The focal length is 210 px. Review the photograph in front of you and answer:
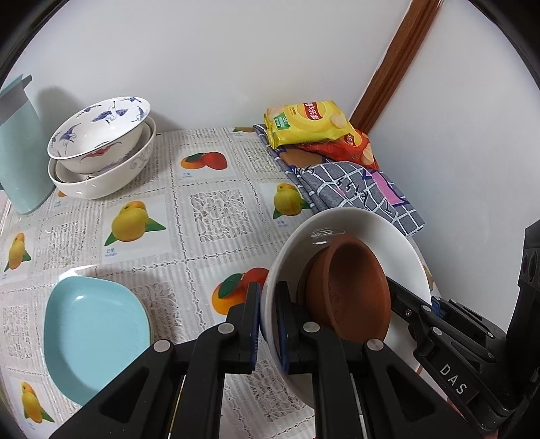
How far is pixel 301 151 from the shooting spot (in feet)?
1.393

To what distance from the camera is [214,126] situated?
1.356ft

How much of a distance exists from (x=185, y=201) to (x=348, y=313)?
0.833 ft

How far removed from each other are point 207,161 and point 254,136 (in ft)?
0.475

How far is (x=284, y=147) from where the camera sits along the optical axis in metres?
0.413

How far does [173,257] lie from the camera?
23.6cm

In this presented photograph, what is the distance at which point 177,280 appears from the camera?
224mm

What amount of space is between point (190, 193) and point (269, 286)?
248 millimetres

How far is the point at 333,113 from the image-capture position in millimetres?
359

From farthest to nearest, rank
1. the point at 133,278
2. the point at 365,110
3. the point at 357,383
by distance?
the point at 365,110, the point at 133,278, the point at 357,383

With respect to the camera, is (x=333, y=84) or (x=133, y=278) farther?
(x=333, y=84)

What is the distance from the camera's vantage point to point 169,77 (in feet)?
0.897

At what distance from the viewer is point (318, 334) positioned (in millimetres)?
74

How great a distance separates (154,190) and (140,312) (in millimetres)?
185

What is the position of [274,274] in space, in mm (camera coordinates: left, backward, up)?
(-3, -92, -17)

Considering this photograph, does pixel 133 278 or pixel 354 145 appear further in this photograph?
pixel 354 145

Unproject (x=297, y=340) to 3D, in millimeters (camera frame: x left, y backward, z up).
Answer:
(-12, -74, -41)

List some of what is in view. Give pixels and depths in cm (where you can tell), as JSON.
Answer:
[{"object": "matte terracotta dish", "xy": [351, 290], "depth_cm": 12.5}, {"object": "pale blue plate", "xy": [95, 334]}, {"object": "tablecloth", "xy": [216, 216], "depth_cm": 28.5}, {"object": "blue-and-red painted bowl", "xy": [101, 135], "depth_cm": 25.3}]
